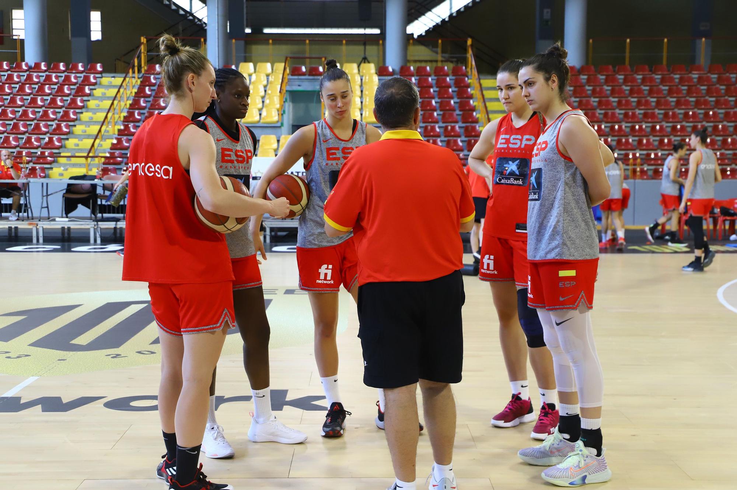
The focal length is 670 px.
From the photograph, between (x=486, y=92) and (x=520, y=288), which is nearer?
(x=520, y=288)

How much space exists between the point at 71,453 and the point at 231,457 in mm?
639

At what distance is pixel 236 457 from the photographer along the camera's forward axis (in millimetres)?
2711

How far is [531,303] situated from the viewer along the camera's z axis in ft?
8.43

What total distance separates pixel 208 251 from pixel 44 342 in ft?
9.19

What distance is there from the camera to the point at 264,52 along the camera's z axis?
23.8 meters

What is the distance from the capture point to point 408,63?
20641mm

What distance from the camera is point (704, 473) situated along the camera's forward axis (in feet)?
8.27

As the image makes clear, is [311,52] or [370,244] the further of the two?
[311,52]

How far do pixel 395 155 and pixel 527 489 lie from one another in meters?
1.32

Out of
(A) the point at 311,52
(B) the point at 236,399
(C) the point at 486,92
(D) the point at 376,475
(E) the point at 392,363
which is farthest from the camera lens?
(A) the point at 311,52

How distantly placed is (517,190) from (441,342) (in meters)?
1.09

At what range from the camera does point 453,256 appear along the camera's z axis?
2148 millimetres

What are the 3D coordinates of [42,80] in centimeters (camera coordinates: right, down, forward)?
(-846, -428, 1731)

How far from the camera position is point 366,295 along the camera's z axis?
212 centimetres

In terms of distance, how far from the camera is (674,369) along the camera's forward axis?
3889 mm

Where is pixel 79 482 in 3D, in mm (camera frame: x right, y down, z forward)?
(-1056, 869, 2432)

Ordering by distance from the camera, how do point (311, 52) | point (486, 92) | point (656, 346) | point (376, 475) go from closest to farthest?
point (376, 475) < point (656, 346) < point (486, 92) < point (311, 52)

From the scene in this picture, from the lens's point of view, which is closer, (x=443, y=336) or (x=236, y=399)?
(x=443, y=336)

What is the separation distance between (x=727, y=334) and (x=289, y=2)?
70.4 feet

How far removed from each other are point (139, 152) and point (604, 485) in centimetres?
203

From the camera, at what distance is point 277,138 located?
14.7 meters

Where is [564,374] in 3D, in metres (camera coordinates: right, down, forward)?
(0.76, 0.50, 2.58)
